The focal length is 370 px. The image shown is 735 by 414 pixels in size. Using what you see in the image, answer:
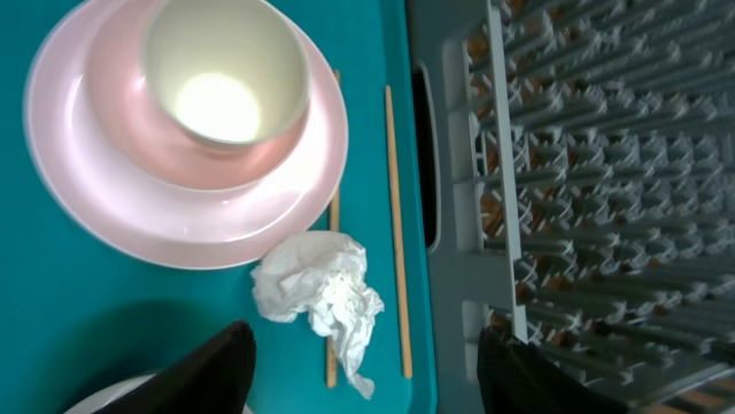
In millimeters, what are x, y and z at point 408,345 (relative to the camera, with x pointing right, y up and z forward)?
(32, -112, 305)

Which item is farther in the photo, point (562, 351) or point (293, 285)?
point (562, 351)

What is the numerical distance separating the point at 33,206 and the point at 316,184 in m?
0.168

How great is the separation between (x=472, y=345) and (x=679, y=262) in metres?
0.319

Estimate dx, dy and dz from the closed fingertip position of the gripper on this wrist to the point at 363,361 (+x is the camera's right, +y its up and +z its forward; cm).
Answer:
(-0.3, -8.7, 19.7)

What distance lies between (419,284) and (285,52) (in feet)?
0.657

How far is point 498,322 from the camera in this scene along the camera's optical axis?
9.72 inches

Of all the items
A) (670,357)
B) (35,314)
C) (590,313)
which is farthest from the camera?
(670,357)

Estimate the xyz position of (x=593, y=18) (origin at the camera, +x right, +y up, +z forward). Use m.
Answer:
(0.235, 0.198, 0.387)

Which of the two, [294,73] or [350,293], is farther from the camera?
[350,293]

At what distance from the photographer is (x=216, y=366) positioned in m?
0.073

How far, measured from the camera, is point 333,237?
0.800 ft

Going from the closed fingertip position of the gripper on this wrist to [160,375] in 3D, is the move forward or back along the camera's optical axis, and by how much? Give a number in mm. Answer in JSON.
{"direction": "back", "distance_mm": 30}

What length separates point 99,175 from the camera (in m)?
0.223

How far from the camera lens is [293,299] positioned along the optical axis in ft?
0.743

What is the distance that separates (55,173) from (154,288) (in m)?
0.087

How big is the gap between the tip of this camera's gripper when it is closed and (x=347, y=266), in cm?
13.6

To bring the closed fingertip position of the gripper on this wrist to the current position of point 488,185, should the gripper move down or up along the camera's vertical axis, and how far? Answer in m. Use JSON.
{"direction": "up", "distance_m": 0.049}

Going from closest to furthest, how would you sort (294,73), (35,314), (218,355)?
(218,355), (294,73), (35,314)

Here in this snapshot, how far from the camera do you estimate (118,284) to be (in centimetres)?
23.1

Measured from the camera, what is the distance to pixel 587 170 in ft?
1.221

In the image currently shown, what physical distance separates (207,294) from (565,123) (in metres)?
0.354

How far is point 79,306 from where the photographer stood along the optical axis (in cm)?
22.3

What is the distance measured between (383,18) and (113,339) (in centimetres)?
30.8

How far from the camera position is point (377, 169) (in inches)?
12.03

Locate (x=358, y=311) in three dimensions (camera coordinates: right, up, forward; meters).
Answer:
(-0.007, -0.071, 0.258)

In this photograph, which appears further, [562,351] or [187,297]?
[562,351]
